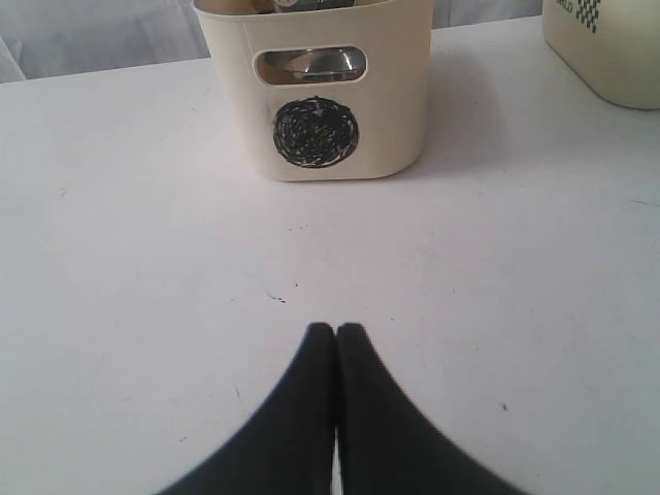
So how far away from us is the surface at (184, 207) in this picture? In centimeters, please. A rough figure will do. The surface at (184, 207) sits about 43 centimeters away.
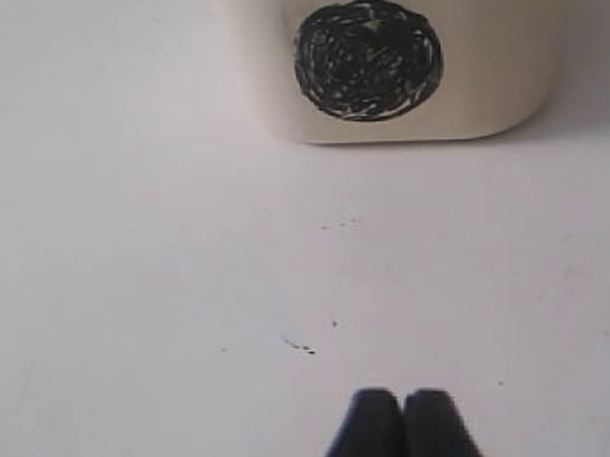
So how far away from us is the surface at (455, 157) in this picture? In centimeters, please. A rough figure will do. The surface at (455, 157) sits about 41 centimeters away.
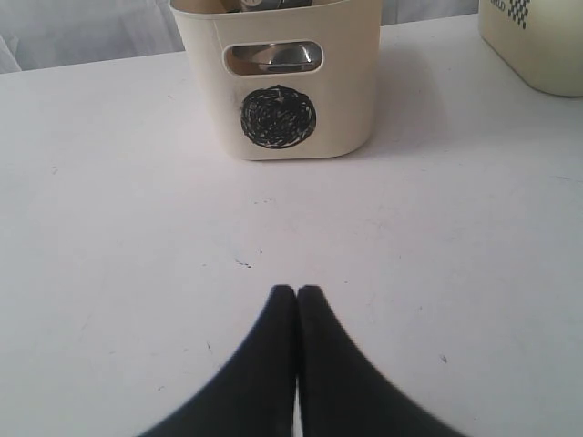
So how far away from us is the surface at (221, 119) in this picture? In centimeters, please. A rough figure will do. The surface at (221, 119) sits about 40 centimeters away.
